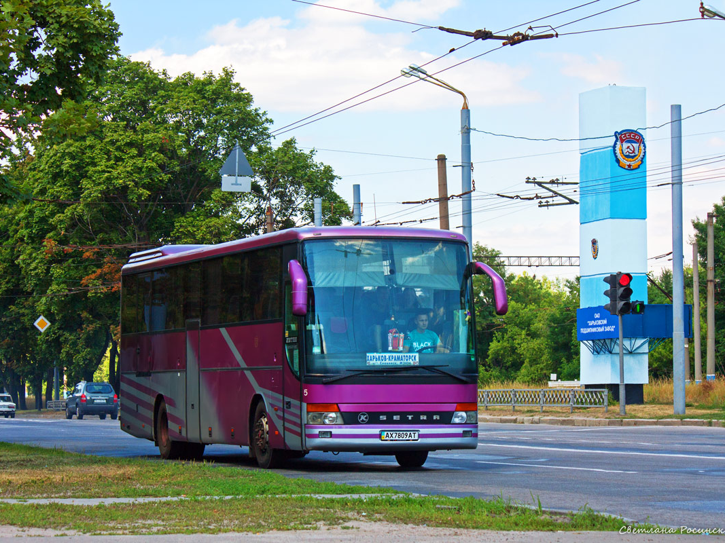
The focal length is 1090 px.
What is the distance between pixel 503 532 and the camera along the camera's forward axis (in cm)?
819

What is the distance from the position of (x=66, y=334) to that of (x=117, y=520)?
49458 mm

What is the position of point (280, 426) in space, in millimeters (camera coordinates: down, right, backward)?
(2185, -1148, -15337)

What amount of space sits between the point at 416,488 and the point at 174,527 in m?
4.57

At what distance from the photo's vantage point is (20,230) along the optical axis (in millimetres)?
53298

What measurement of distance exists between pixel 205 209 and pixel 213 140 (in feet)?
10.9

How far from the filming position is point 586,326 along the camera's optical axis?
3802cm

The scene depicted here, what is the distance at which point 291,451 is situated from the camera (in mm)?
16025

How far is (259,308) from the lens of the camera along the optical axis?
1618 cm

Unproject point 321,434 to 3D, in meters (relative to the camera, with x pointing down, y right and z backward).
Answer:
(2.18, -0.56, -14.61)

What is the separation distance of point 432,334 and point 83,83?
22.0 feet

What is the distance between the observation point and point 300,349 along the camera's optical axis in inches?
586

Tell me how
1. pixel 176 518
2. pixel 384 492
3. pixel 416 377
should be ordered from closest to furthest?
1. pixel 176 518
2. pixel 384 492
3. pixel 416 377

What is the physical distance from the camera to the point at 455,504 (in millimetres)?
9857

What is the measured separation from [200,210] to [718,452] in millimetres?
35044

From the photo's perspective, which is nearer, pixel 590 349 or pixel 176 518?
pixel 176 518

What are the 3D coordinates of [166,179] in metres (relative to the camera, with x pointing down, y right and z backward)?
(-4.12, -8.76, -48.76)

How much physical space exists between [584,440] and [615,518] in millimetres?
13937

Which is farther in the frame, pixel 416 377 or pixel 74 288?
pixel 74 288

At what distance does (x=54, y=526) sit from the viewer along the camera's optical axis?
27.8ft

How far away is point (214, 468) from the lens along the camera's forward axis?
1447cm

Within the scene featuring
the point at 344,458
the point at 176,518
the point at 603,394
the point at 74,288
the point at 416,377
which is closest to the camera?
the point at 176,518

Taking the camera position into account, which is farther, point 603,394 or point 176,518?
point 603,394
